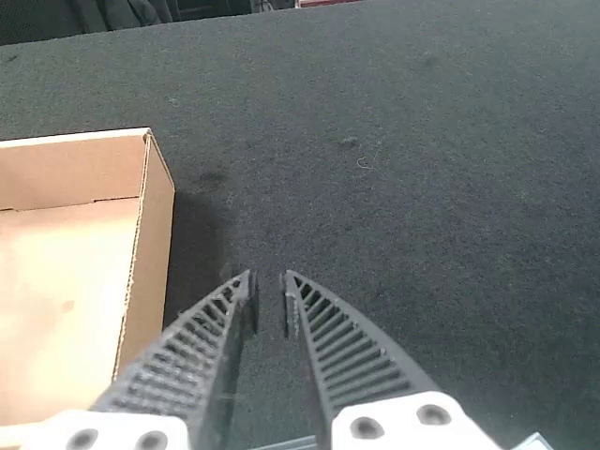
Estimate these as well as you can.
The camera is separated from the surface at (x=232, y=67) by 15in.
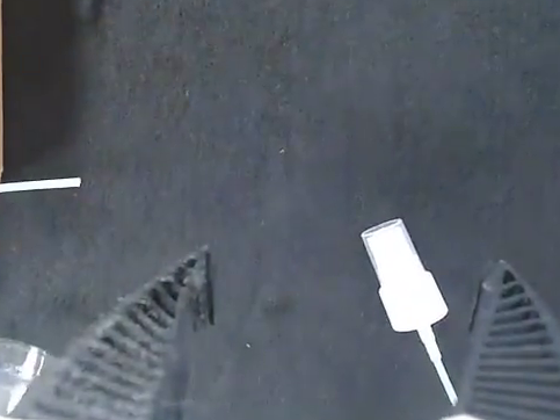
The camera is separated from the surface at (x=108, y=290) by 8in.
